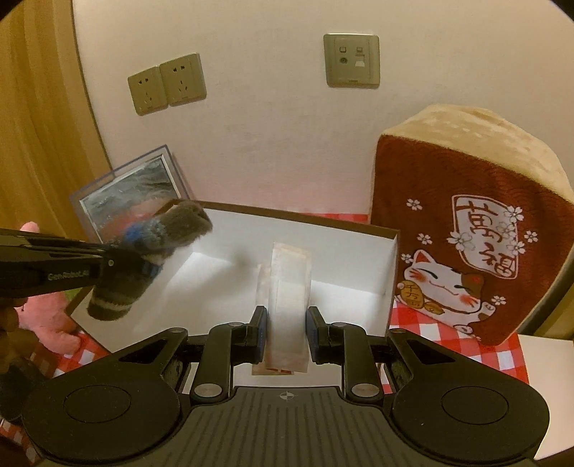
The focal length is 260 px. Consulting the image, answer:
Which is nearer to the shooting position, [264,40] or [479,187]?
[479,187]

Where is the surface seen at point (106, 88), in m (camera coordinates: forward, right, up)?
(0.410, -0.387, 0.348)

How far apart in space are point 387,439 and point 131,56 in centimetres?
61.5

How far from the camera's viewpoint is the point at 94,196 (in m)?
0.398

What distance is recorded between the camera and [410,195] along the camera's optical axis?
0.249m

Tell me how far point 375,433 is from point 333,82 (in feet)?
1.446

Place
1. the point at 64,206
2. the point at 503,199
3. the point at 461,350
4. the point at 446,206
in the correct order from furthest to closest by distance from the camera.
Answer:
the point at 64,206, the point at 461,350, the point at 446,206, the point at 503,199

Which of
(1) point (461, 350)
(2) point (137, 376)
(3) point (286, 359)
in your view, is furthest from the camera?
(1) point (461, 350)

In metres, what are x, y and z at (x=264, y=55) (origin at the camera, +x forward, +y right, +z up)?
(0.351, -0.031, 0.312)

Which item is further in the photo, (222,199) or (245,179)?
(222,199)

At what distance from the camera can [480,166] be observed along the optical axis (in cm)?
17.8

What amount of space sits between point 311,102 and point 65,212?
53.0cm

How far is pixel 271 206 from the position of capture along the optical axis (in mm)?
545

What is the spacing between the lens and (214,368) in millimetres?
67

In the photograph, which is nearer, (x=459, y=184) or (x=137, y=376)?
(x=137, y=376)

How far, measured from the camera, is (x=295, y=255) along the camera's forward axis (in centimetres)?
15.6

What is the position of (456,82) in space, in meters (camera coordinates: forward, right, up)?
(0.304, 0.279, 0.269)

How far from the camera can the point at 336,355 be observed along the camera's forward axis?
0.092m

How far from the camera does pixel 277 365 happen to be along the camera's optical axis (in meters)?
0.125

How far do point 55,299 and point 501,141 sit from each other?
2.019 feet

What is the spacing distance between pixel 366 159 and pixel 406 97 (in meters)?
0.135

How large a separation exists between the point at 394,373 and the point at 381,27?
0.443 metres

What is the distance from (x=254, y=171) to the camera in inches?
19.69
